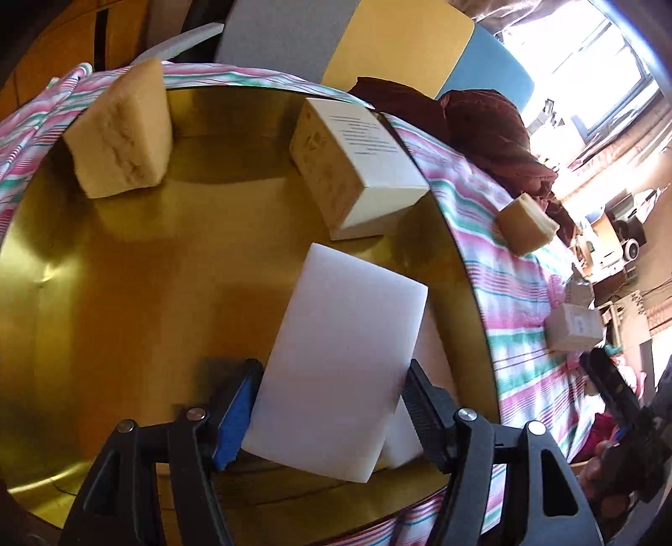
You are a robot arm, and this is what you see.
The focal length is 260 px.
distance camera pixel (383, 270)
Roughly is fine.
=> roughly 4 inches
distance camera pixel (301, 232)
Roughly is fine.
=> roughly 7 inches
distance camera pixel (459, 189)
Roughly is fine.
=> roughly 11 inches
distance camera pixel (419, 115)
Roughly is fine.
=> roughly 15 inches
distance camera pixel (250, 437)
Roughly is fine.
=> roughly 4 inches
